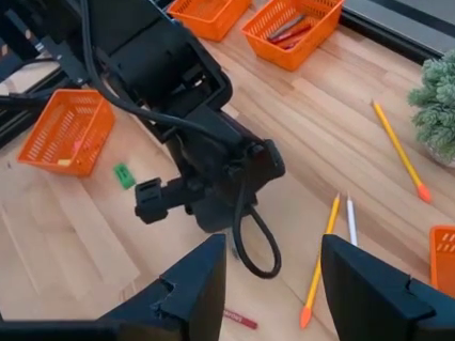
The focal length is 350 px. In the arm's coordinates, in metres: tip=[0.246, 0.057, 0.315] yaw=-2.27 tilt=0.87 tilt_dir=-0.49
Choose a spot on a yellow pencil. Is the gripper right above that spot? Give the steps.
Yellow pencil: at (306, 314)
Spot straight below the gripper: (325, 334)
Error right in the picture ~ -0.019 m
Error up in the picture ~ 0.022 m
Picture right, in the arm's axes = (cos(yaw), sin(yaw)) = (cos(-2.27), sin(-2.27)) = (-0.644, -0.765)
Picture up, in the arm's axes = (-sin(yaw), cos(yaw)) = (0.765, -0.644)
Move = error right * picture right + error up * picture up = -0.019 * (-0.644, -0.765) + 0.022 * (0.765, -0.644) = (0.029, 0.000) m
New position = tip + move = (0.246, 0.057) + (0.029, 0.000) = (0.275, 0.057) m
Distance to move = sqrt(0.029**2 + 0.000**2) = 0.029 m
Lined up (within 0.02 m)? 0.029 >= 0.02, so no
